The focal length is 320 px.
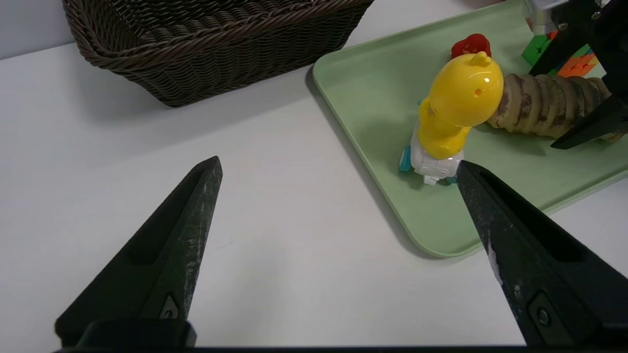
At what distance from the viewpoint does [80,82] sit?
1.219 feet

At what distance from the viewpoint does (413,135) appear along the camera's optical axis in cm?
29.8

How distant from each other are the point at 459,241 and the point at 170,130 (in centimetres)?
30.8

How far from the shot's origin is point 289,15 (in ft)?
0.928

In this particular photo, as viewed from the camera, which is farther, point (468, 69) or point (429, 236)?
point (429, 236)

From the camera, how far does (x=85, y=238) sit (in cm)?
27.9

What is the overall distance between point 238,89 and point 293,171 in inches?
5.09

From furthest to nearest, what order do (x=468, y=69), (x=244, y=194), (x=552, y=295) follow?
(x=244, y=194) → (x=468, y=69) → (x=552, y=295)

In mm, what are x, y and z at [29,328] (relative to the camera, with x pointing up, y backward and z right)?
(-117, -244, -221)

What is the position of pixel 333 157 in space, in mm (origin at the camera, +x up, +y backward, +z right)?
(22, -323, 20)

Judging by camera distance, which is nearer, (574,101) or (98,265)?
(98,265)

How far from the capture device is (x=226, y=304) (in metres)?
0.254

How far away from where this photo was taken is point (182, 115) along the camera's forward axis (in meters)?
0.347

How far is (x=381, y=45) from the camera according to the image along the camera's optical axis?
39.7cm

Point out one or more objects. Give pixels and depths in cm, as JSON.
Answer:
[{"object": "yellow duck toy", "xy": [458, 106], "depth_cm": 22.9}]

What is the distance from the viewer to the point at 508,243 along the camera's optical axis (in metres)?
0.090

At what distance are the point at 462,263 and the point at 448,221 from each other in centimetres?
3.8

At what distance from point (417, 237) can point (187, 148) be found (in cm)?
24.3
